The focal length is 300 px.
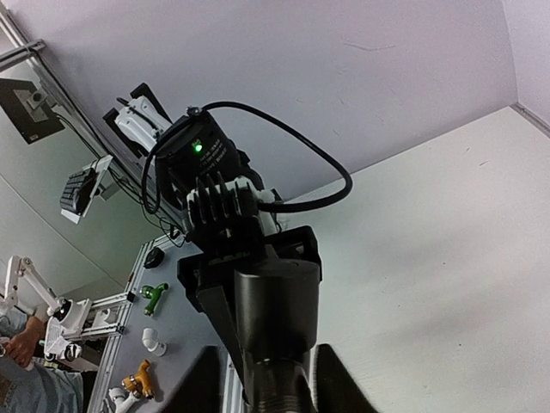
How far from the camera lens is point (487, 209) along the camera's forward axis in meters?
0.447

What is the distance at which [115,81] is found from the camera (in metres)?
0.613

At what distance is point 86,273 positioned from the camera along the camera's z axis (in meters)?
1.805

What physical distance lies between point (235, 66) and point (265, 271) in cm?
60.7

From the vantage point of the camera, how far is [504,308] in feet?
1.065

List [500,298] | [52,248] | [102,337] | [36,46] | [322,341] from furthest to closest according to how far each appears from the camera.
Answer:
[52,248] → [102,337] → [36,46] → [322,341] → [500,298]

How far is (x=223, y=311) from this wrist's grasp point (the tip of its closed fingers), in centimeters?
8.7

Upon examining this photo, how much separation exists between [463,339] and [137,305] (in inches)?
32.94

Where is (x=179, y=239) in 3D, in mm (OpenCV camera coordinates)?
(-290, 104, 926)

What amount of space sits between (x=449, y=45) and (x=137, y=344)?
3.559ft

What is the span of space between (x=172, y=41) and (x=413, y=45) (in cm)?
53.7

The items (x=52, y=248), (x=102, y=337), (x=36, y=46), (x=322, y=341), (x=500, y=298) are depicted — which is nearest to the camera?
(x=500, y=298)

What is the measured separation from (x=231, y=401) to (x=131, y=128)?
0.483 metres

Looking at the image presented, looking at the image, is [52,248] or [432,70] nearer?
[432,70]

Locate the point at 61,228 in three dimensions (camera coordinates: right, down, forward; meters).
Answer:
(-1.303, 0.132, 1.548)

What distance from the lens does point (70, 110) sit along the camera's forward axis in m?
0.635

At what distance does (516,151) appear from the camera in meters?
0.480

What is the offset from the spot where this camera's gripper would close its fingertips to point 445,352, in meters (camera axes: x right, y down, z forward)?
(0.252, 0.157, 0.245)

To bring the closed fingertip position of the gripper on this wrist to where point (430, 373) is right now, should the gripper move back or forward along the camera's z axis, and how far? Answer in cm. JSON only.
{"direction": "forward", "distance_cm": 23.7}

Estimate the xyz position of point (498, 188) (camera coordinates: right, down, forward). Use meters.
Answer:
(0.449, -0.036, 0.458)

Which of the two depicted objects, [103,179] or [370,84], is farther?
[103,179]

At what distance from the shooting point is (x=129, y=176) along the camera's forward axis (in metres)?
0.776

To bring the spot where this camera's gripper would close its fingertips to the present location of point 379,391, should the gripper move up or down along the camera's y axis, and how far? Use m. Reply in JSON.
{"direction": "down", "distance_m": 0.216}

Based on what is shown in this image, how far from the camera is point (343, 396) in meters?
0.062

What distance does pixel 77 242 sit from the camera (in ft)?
5.303

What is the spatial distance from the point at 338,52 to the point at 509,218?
1.572 ft

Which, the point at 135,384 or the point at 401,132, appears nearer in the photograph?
the point at 135,384
